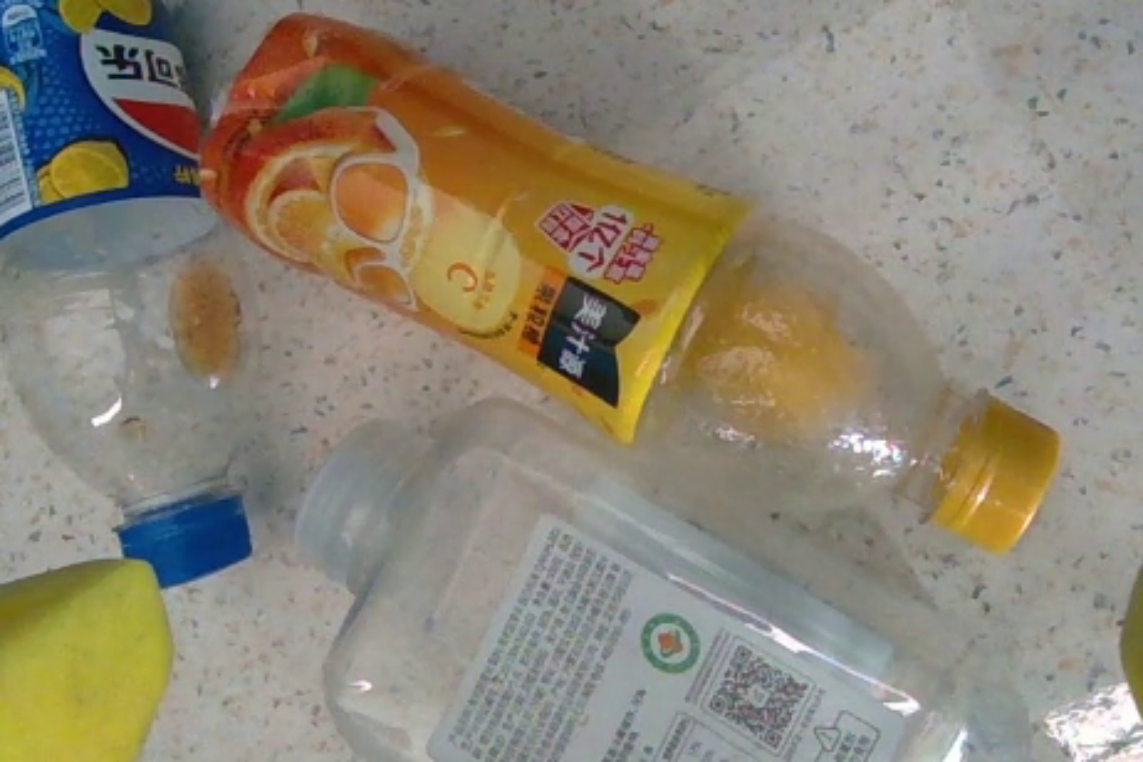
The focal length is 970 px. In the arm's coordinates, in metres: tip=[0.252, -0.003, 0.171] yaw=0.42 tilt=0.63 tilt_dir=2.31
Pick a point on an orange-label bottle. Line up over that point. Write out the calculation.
Orange-label bottle: pixel (362, 162)
Where the gripper would land: (760, 482)
Offset right in the picture ≈ -0.085 m
Offset up in the picture ≈ 0.071 m
Picture right, in the arm's axes = (cos(yaw), sin(yaw)) = (cos(0.42), sin(0.42)) = (0.913, 0.408)
Picture up, in the arm's axes = (-sin(yaw), cos(yaw)) = (-0.408, 0.913)
Move = offset right * picture right + offset up * picture up = -0.085 * (0.913, 0.408) + 0.071 * (-0.408, 0.913) = (-0.107, 0.030) m
Goal = tip + move = (0.252, -0.003) + (-0.107, 0.030) = (0.145, 0.027) m
Distance to move = sqrt((-0.107)^2 + 0.030^2) = 0.111 m
Lined up to begin with (within 0.02 m)? 0.111 >= 0.02, so no
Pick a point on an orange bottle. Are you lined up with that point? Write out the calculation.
Orange bottle: pixel (703, 325)
Where the gripper would land: (760, 482)
Offset right in the picture ≈ -0.009 m
Offset up in the picture ≈ 0.032 m
Picture right, in the arm's axes = (cos(yaw), sin(yaw)) = (cos(0.42), sin(0.42)) = (0.913, 0.408)
Picture up, in the arm's axes = (-sin(yaw), cos(yaw)) = (-0.408, 0.913)
Move = offset right * picture right + offset up * picture up = -0.009 * (0.913, 0.408) + 0.032 * (-0.408, 0.913) = (-0.021, 0.026) m
Goal = tip + move = (0.252, -0.003) + (-0.021, 0.026) = (0.231, 0.023) m
Distance to move = sqrt((-0.021)^2 + 0.026^2) = 0.033 m
Lined up (within 0.02 m)? 0.033 >= 0.02, so no
